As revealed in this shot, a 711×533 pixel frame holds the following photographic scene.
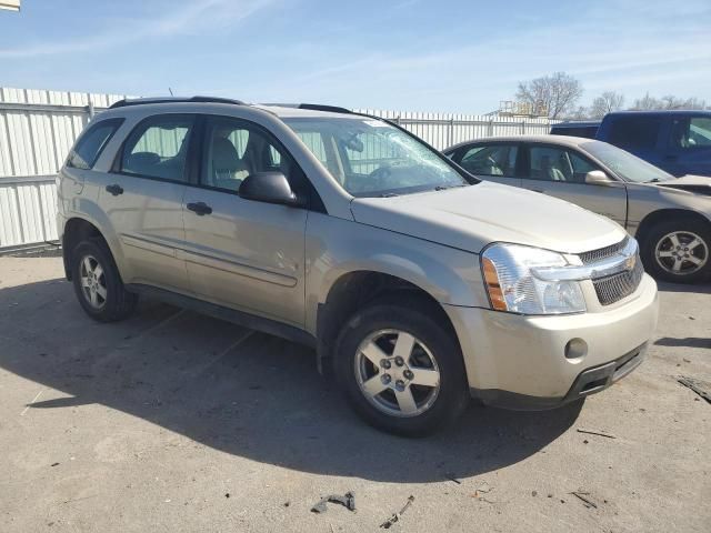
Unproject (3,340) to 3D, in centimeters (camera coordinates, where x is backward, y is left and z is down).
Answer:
(-512, 301, 63)

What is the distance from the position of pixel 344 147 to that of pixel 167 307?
2830 millimetres

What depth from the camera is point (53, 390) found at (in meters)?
4.11

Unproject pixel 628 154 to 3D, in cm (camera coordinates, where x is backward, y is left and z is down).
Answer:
(-760, -346, -142)

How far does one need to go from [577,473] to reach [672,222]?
183 inches

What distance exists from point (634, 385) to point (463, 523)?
202 cm

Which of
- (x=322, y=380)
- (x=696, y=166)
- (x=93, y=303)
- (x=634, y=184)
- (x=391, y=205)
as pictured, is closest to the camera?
(x=391, y=205)

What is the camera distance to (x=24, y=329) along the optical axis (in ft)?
17.7

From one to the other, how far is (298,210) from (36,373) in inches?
94.3

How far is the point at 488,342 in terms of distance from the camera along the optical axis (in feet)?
9.87

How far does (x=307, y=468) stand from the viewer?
3162mm

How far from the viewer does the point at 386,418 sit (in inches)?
135

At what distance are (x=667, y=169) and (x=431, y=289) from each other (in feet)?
24.3

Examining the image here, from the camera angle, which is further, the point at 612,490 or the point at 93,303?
the point at 93,303

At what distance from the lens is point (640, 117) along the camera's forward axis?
9.17 m

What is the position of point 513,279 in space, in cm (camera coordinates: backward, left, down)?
(-297, -78, 6)

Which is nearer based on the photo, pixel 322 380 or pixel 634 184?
pixel 322 380

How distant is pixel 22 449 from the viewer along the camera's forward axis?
3.35m

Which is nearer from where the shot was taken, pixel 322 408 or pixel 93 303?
pixel 322 408

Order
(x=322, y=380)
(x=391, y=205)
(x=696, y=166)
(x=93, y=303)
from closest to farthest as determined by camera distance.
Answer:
(x=391, y=205)
(x=322, y=380)
(x=93, y=303)
(x=696, y=166)

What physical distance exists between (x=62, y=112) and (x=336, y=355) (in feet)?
25.2

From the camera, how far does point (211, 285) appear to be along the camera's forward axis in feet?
14.2

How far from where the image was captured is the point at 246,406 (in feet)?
12.7
